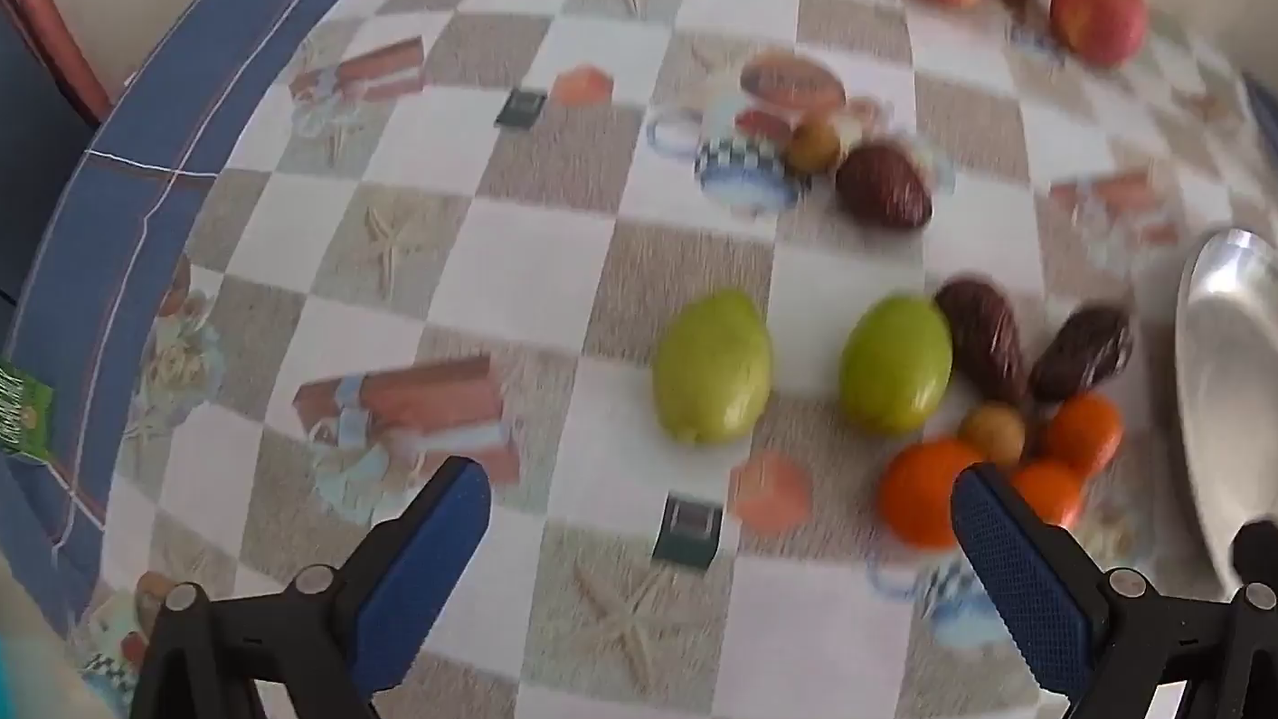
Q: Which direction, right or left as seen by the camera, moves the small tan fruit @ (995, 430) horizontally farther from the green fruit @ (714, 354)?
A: Right.
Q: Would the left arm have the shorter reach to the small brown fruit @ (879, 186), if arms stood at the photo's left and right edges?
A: No.
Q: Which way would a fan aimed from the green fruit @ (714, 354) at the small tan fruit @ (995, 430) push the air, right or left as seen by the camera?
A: Right.
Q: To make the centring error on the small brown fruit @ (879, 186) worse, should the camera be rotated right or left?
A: Left.
